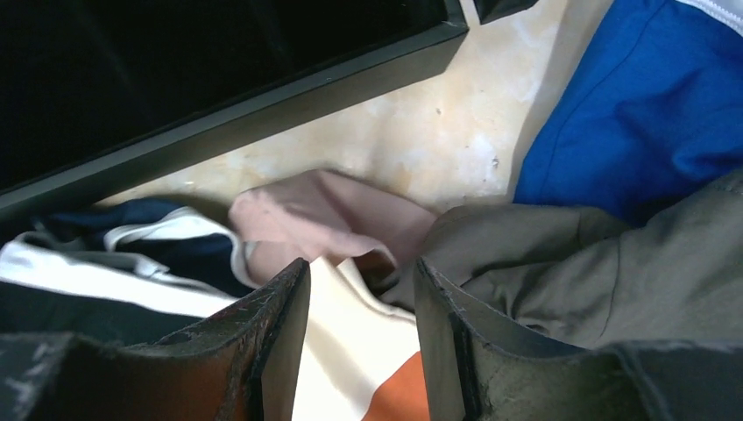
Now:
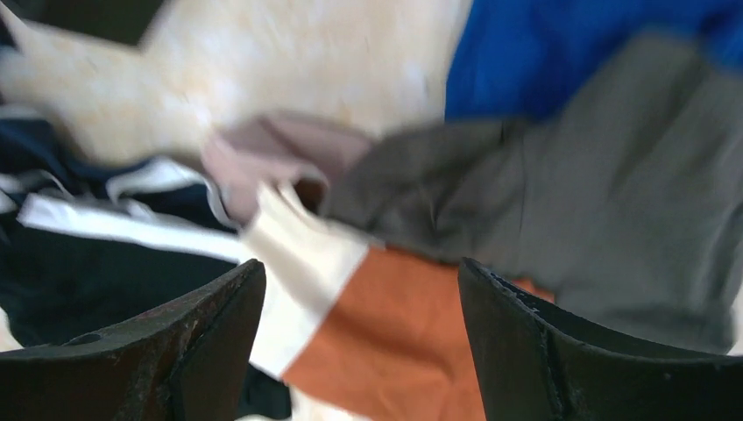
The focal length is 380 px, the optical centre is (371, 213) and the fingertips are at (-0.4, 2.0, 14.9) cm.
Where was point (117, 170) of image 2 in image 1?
[118, 213]
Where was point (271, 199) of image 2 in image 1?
[324, 272]
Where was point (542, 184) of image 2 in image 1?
[636, 293]
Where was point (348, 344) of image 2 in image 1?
out of view
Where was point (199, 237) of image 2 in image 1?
[220, 303]
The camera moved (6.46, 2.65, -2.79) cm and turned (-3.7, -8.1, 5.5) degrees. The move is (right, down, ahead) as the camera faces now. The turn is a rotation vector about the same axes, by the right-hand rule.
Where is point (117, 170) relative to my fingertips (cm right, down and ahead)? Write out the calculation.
Match in image 1: (118, 213)
Lens distortion: small
With the camera's turn undone = (118, 213) rotated by (3.7, 8.1, -5.5) degrees = (189, 209)
Parallax in x = 189 − 117 = 72 px
Pixels from centre = 189 − 371 = -182 px
Depth = (focal length × move right − pixels from centre × move ahead) / parallax = (380 × 6.46 − (-182) × (-2.79)) / 72 = (2454.8 − 507.78) / 72 = 1947.02 / 72 = 27.0 cm
Right of the camera ≈ -18.3 cm
Down from the camera ≈ -3.0 cm
Offset = (right, down, depth) − fingertips = (-18.3, -3.0, 27.0) − (-0.4, 2.0, 14.9) = (-17.9, -5.0, 12.1) cm
Between the fingers? no
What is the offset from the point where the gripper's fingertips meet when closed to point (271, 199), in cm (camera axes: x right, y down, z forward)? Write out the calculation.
Match in image 1: (324, 272)
Lens distortion: small
With the camera's turn undone = (324, 272) rotated by (3.7, 8.1, -5.5) degrees = (383, 248)
Parallax in x = 383 − 271 = 112 px
Pixels from centre = 383 − 371 = 12 px
Depth = (focal length × move right − pixels from centre × move ahead) / parallax = (380 × 6.46 − 12 × (-2.79)) / 112 = (2454.8 − (-33.48)) / 112 = 2488.28 / 112 = 22.2 cm
Right of the camera = (x − centre x) × depth / focal length = (271 − 371) × 22.2 / 380 = -5.8 cm
Down from the camera = (y − centre y) × depth / focal length = (199 − 213) × 22.2 / 380 = -0.8 cm
Offset = (right, down, depth) − fingertips = (-5.8, -0.8, 22.2) − (-0.4, 2.0, 14.9) = (-5.4, -2.8, 7.3) cm
Between the fingers? no
